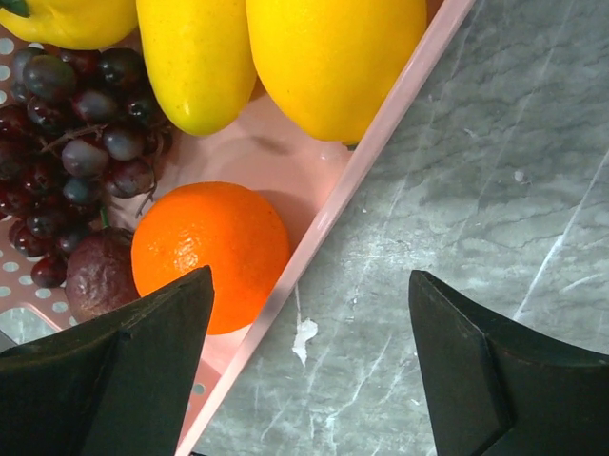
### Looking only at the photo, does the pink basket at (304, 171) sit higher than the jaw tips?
Yes.

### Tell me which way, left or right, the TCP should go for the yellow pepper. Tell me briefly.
The yellow pepper? left.

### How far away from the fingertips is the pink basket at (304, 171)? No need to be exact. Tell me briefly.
approx 0.09 m

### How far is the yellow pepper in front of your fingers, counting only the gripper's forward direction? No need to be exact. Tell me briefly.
0.09 m along the approach axis.

